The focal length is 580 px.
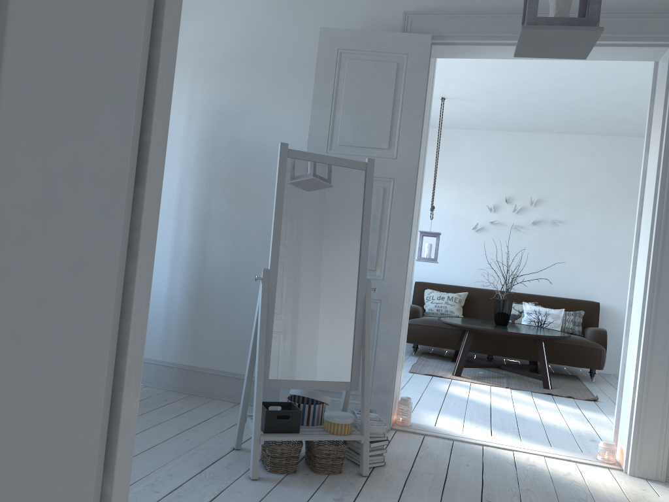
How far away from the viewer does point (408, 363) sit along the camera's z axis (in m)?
6.02

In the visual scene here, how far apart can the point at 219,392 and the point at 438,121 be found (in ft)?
15.3

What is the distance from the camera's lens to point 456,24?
11.1 ft

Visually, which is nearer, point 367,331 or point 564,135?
point 367,331

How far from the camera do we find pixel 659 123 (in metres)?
3.18

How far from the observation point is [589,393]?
5355 mm

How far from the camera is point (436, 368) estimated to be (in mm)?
5756

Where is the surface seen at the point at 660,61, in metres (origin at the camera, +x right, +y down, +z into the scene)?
(1.86, -1.14, 3.31)

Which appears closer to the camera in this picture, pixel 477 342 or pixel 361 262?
pixel 361 262

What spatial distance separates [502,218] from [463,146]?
1.04 metres

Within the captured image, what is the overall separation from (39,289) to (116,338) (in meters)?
0.18

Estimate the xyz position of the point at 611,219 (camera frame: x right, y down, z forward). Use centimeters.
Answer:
(328, -50, 686)

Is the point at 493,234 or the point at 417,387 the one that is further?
the point at 493,234

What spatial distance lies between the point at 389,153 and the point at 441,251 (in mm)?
4108

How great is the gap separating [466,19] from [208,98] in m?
1.71

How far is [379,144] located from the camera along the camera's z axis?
3.41 metres

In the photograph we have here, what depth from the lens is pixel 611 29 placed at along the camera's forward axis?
3178mm

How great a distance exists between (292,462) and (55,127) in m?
2.35

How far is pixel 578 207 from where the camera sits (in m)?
6.96

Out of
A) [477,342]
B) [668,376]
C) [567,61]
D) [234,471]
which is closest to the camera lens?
[234,471]

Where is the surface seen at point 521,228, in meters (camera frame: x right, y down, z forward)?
(2.30, -0.41, 7.11)

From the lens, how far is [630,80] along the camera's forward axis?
198 inches

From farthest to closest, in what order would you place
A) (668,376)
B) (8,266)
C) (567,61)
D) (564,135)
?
(564,135) → (567,61) → (668,376) → (8,266)
